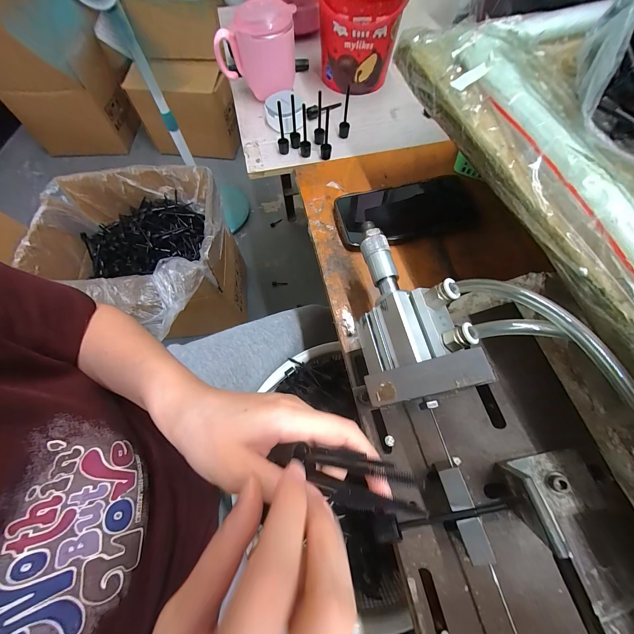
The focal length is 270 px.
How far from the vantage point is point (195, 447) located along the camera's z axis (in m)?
0.155

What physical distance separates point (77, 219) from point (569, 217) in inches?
42.63

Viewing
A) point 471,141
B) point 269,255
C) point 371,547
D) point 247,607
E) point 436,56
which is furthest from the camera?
point 269,255

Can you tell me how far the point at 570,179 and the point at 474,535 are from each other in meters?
0.218

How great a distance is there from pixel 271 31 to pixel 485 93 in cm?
31.8

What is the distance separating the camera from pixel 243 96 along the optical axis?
0.439 m

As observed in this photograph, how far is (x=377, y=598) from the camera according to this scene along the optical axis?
1.153 ft

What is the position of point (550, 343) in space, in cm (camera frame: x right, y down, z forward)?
(18.6, 2.1, 21.4)

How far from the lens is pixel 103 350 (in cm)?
23.0

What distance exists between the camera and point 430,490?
0.199 metres

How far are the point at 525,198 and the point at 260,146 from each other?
0.352m

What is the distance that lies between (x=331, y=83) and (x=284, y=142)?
17.0 centimetres

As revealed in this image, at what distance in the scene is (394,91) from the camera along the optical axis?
0.436m

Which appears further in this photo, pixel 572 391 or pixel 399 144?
pixel 399 144

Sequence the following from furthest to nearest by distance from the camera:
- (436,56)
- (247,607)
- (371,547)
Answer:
(371,547) → (436,56) → (247,607)

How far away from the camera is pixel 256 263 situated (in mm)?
1164

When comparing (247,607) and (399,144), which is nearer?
(247,607)

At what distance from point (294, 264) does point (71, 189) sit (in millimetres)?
721

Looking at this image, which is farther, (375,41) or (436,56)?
(375,41)

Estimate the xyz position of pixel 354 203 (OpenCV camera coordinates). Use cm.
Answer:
(5.6, -16.7, 39.5)

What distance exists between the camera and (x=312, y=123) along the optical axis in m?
0.410

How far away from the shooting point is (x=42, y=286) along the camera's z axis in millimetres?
227

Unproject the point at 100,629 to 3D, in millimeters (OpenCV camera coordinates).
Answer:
(-139, 201, 172)
